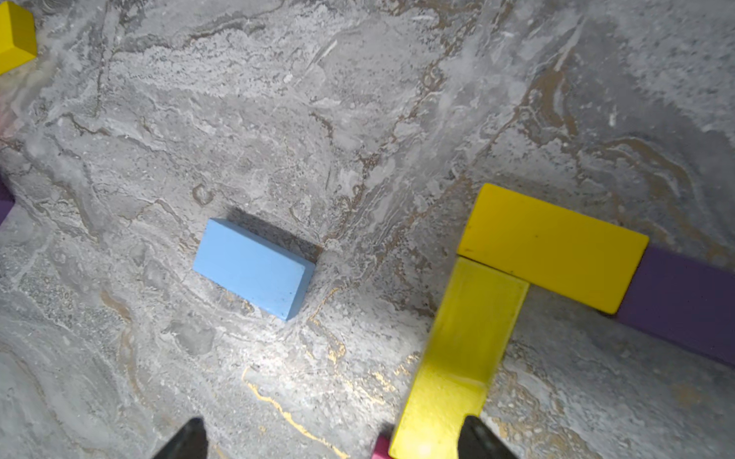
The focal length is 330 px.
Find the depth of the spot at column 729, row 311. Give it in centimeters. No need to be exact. ~13 centimeters.
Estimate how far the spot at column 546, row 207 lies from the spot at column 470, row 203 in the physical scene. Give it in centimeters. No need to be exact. ~3 centimeters.
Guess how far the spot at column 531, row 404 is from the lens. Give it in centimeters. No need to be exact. ~15 centimeters.
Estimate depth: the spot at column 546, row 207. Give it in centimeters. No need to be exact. ~14 centimeters.
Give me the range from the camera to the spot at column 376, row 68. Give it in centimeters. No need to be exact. ~17 centimeters.
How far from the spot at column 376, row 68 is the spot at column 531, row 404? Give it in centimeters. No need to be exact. ~17 centimeters.
